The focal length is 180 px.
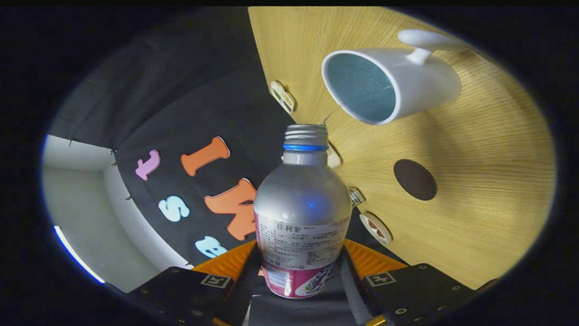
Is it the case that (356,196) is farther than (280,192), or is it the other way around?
(356,196)

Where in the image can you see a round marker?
(375, 229)

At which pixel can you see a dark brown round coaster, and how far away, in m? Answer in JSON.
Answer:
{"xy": [415, 179], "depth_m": 0.276}

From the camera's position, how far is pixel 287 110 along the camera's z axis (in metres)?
0.608

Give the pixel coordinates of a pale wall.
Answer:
[83,210]

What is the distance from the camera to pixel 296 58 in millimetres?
357

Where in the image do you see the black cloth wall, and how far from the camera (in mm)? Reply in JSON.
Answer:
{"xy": [186, 113], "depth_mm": 757}

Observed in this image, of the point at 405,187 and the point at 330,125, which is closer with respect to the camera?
the point at 405,187

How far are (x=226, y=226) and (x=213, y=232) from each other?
11.0 centimetres

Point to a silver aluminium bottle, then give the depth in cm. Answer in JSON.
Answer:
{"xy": [301, 205], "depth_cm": 9.1}

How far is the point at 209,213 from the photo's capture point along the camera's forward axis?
0.873 metres

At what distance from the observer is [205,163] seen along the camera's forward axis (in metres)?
0.820

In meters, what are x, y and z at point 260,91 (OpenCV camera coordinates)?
(-0.137, -0.392, 0.782)

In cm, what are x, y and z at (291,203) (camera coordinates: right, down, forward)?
(0.1, 2.5, 9.2)

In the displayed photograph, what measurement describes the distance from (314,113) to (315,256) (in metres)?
0.454

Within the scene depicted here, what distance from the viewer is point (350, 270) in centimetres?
8.4

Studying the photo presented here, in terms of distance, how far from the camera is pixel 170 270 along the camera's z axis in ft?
0.217

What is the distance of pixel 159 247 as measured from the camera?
1055 millimetres

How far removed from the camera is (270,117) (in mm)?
813

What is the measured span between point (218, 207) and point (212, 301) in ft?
2.999

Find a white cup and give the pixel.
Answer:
[391,83]

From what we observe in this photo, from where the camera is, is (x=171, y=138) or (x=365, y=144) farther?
(x=171, y=138)

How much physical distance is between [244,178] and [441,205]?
2.637 feet
